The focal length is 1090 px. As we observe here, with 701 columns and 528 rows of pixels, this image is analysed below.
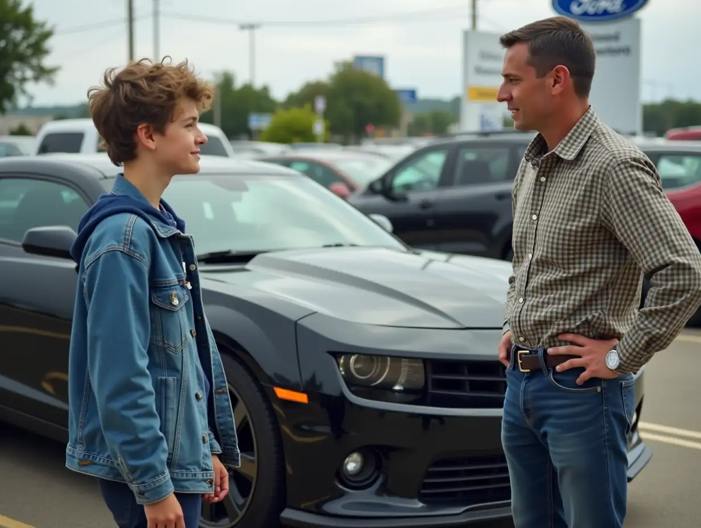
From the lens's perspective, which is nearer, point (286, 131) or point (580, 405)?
point (580, 405)

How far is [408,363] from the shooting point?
3.97 m

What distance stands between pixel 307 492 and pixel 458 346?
0.76 meters

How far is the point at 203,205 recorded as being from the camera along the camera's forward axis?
5250 millimetres

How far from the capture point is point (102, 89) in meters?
2.51

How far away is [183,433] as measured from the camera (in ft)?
7.95

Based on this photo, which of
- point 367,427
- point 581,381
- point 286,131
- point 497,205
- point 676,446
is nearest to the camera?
point 581,381

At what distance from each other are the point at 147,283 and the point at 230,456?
0.57 meters

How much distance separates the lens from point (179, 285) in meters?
2.46

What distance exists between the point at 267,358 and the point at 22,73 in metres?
54.1

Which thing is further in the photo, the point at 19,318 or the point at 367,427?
the point at 19,318

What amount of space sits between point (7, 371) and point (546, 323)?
3.17 m

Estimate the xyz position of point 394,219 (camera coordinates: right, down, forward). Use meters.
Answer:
(0.47, -0.48, 11.80)

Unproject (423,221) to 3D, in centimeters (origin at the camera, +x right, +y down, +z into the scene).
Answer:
(78, -46, 1165)

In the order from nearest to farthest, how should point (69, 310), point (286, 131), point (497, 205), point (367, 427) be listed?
point (367, 427)
point (69, 310)
point (497, 205)
point (286, 131)

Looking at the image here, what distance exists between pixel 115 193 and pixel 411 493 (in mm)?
1877

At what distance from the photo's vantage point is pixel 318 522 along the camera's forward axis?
12.7ft

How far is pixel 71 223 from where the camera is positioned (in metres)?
5.23

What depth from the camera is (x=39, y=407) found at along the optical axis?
4895 mm

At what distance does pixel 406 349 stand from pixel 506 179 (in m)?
7.68

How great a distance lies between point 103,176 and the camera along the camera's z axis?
5105 mm

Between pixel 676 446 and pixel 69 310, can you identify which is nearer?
pixel 69 310

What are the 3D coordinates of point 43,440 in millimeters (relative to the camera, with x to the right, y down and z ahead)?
(-1633, 937, 5820)
